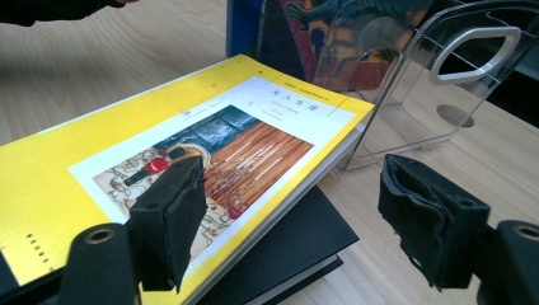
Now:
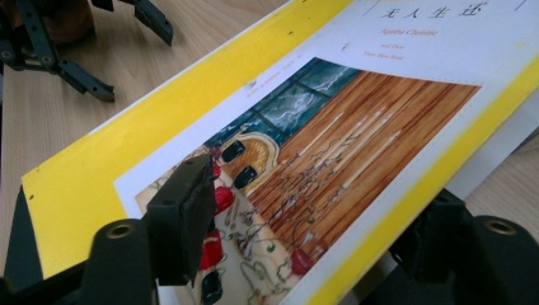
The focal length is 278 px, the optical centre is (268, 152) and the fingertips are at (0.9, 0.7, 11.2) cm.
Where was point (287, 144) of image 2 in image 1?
[216, 153]
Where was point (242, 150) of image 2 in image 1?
[183, 153]
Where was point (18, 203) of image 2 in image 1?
out of view
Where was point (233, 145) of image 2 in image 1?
[176, 149]
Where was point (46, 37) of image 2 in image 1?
out of view
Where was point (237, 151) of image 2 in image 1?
[179, 153]
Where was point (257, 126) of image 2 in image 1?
[193, 139]
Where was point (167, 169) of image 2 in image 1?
[121, 161]
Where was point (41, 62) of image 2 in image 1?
out of view
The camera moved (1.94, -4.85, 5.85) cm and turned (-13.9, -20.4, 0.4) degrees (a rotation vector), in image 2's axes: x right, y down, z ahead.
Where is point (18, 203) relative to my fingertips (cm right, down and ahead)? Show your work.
Match in image 1: out of view, so can't triangulate
Depth by eye ≈ 15.3 cm
Right of the camera ≈ -14.0 cm
Down from the camera ≈ 2.9 cm
From the fingertips = (right, down, depth) − fingertips = (-14.0, 2.9, 15.3) − (0.9, 0.7, 11.2) = (-14.9, 2.2, 4.1) cm
Between the fingers? no
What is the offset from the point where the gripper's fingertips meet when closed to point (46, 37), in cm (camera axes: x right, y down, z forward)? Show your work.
Match in image 1: out of view, so can't triangulate
Depth by eye ≈ 19.2 cm
Right of the camera ≈ -15.6 cm
Down from the camera ≈ -8.0 cm
From the fingertips = (right, down, depth) − fingertips = (-15.6, -8.0, 19.2) − (0.9, 0.7, 11.2) = (-16.5, -8.7, 8.0) cm
Between the fingers? no
